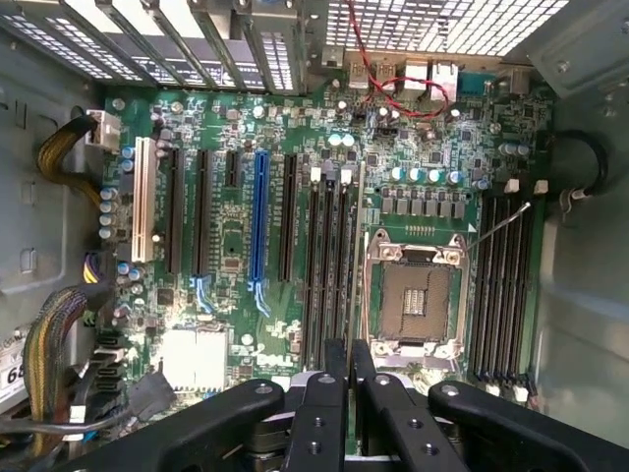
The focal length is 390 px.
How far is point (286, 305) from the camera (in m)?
0.284
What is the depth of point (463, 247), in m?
0.282
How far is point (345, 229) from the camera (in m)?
0.275
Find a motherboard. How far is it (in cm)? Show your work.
Pixel: (276, 225)
Edges: (109, 249), (541, 230)
Span in the image = √((541 - 109)² + (249 - 230)²) = 432 px
Physical span ≈ 31.3 cm
Distance from the camera = focal length × physical span / span in the image = 390 × 31.3 / 432 = 28.3 cm
